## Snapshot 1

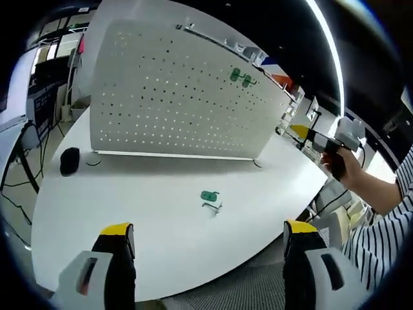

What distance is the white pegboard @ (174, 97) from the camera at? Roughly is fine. Approx. 32 cm.
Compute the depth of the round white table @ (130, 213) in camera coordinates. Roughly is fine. Approx. 24 cm.
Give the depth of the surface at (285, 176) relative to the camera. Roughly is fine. Approx. 69 cm.
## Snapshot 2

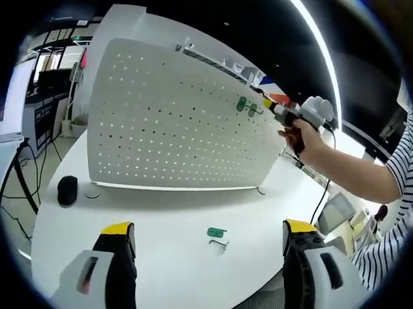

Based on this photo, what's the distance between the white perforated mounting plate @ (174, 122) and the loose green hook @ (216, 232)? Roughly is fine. Approx. 30 cm.
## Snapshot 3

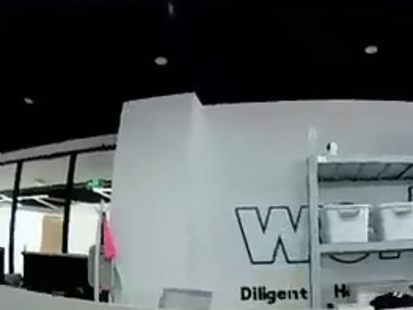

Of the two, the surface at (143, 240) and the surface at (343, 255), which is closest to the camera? The surface at (343, 255).
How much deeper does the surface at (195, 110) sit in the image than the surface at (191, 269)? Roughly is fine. Approx. 48 cm.
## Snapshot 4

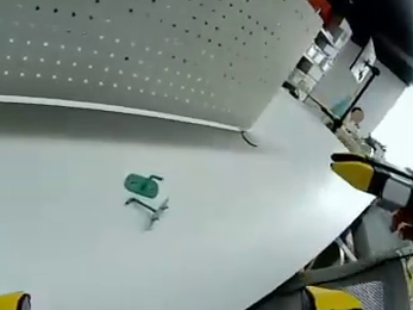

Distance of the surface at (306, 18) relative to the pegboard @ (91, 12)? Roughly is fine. Approx. 45 cm.
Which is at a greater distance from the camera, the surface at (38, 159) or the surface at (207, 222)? The surface at (207, 222).
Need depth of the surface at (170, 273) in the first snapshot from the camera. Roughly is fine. Approx. 17 cm.
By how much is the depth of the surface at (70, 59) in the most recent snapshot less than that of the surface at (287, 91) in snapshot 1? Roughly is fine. 297 cm.
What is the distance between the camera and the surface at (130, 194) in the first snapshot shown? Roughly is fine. Approx. 27 cm.
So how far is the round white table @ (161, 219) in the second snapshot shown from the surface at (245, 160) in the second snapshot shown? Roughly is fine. Approx. 35 cm.
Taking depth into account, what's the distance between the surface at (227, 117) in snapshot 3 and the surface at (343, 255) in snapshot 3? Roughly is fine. Approx. 155 cm.
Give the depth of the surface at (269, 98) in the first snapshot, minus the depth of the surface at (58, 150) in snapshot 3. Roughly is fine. -365 cm.
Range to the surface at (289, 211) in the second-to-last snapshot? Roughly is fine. Approx. 258 cm.
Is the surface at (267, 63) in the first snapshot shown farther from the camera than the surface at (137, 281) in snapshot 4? Yes.
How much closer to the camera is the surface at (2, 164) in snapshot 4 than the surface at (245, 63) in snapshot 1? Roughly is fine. 11 cm.
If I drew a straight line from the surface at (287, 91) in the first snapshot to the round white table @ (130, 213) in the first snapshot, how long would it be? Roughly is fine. Approx. 455 cm.
